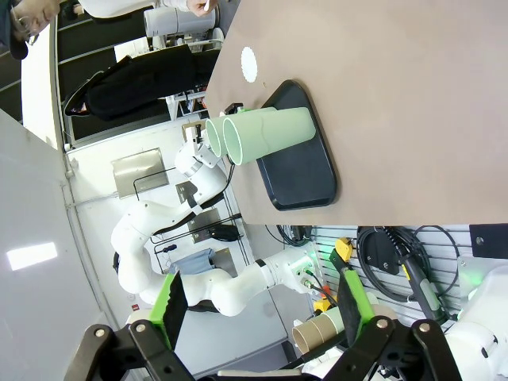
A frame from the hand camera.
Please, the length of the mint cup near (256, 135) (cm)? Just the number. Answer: 16.9
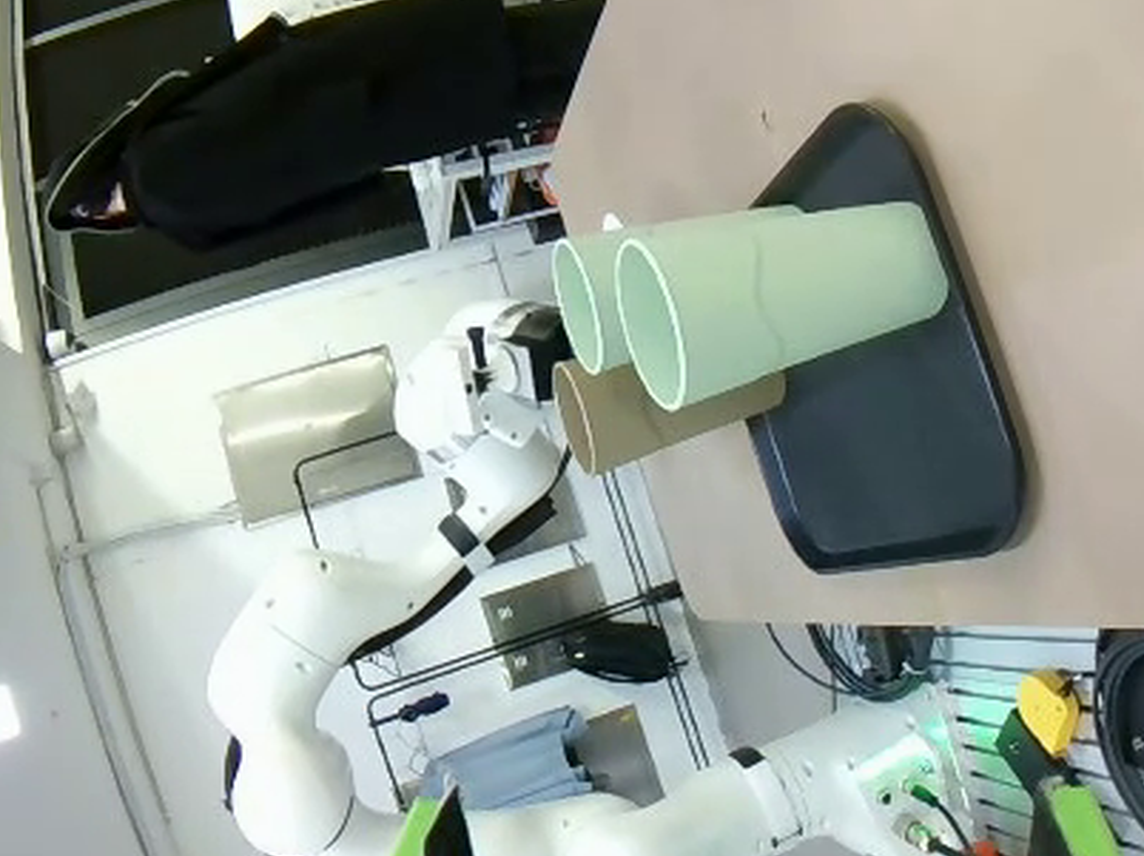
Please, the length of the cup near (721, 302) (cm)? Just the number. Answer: 16.9
